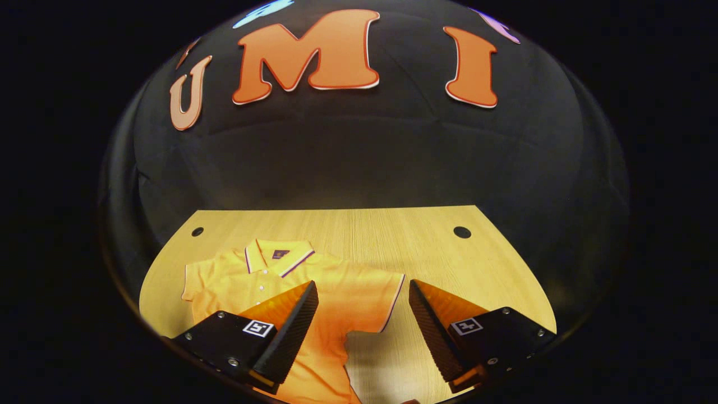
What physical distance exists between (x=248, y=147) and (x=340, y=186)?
0.28 meters

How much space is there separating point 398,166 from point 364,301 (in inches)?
14.15

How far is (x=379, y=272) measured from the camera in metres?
0.33

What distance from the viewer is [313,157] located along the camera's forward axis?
0.42m

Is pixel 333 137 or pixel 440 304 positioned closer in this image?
pixel 440 304

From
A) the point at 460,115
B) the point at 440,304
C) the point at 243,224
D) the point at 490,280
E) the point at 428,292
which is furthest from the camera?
the point at 243,224

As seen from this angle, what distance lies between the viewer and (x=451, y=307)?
0.292ft

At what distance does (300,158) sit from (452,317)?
454 millimetres

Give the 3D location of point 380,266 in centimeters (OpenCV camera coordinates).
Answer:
(4.2, 13.8, 34.9)

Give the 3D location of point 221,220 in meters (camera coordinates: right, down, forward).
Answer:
(-0.471, 0.052, 0.479)

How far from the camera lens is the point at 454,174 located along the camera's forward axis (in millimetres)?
460

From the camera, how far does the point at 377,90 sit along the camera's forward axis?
0.31 metres

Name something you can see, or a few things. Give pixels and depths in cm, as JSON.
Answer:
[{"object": "shirt", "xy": [341, 301], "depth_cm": 27.1}, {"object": "trimmed sleeve", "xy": [381, 303], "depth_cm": 26.8}, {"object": "counter", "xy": [392, 235], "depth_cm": 43.4}]

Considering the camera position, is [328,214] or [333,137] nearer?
[333,137]

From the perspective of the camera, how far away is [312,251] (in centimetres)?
37.9

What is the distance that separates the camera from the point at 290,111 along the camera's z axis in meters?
0.33

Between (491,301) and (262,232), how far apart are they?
0.58 meters

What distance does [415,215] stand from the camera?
0.52 metres
